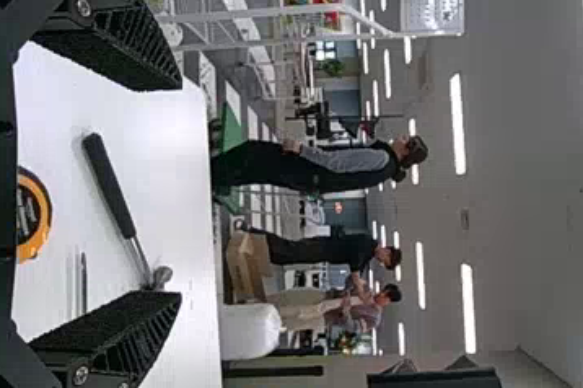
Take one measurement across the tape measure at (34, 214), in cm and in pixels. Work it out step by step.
Physical size: about 6.5 cm
Edges: (34, 173), (34, 258)
Size in the image = 258 - 173 = 85 px
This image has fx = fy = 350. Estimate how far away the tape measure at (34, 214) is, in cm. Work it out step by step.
Depth = focal length * physical size / size in the image = 350 * 6.5 / 85 = 26.8 cm
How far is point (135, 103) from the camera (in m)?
0.499
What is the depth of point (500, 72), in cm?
347.3
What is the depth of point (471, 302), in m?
4.377
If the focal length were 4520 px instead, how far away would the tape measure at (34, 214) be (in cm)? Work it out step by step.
Depth = focal length * physical size / size in the image = 4520 * 6.5 / 85 = 345.6 cm
